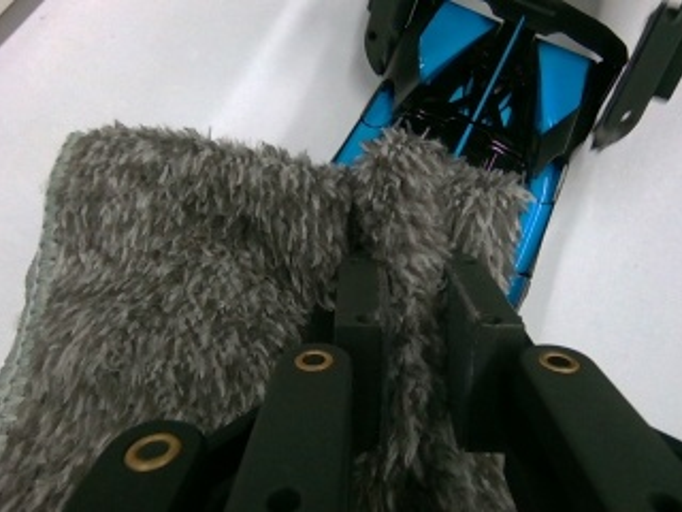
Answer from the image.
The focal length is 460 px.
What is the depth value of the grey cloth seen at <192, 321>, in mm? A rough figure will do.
93
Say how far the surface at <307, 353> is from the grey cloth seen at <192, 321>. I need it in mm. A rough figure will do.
34
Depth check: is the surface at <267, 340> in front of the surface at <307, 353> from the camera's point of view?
no
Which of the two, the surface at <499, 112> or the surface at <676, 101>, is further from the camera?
surface at <676, 101>
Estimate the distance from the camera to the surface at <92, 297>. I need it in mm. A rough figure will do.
95
